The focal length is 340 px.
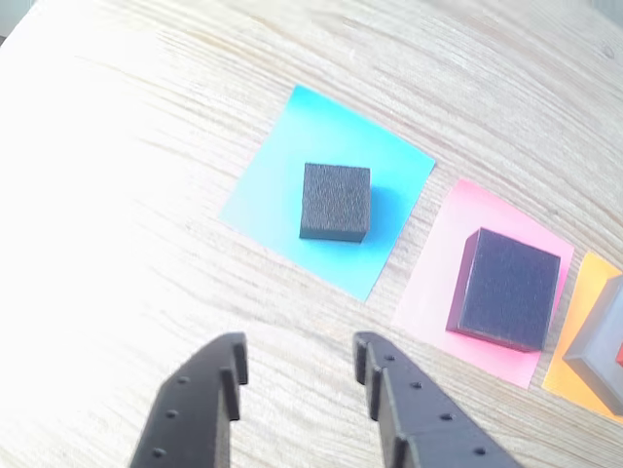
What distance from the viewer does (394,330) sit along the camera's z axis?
1.095 feet

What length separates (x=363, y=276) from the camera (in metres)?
0.339

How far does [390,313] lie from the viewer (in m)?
0.336

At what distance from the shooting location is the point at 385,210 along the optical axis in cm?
35.2

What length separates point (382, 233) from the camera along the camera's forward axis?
0.348 meters

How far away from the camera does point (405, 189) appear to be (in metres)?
0.358
